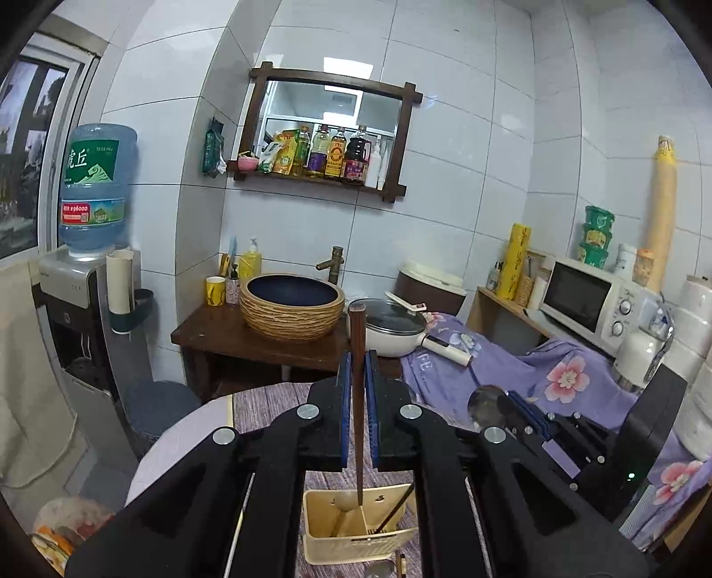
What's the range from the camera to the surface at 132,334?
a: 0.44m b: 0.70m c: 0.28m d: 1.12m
b
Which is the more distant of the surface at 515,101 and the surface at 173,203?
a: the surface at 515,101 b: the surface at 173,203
a
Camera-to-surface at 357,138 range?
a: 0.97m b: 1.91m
a
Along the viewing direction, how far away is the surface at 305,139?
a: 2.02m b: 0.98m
b
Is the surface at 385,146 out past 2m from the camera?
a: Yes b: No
b
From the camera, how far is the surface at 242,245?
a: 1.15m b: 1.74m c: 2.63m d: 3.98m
a
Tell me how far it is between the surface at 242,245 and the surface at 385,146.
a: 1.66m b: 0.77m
b
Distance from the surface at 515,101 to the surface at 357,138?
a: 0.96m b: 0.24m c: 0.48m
a
